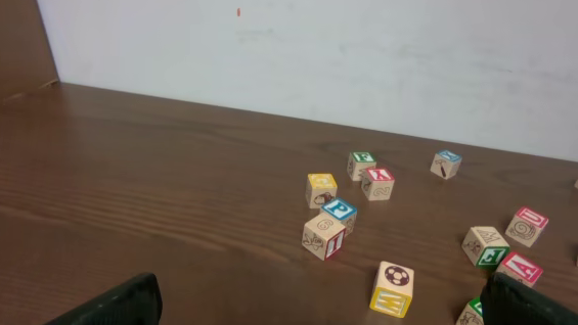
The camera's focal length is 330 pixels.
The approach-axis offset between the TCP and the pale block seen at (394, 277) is 14 cm.
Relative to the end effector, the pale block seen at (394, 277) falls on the right.
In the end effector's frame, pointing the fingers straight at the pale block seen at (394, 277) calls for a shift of 6 cm right and 13 cm down.
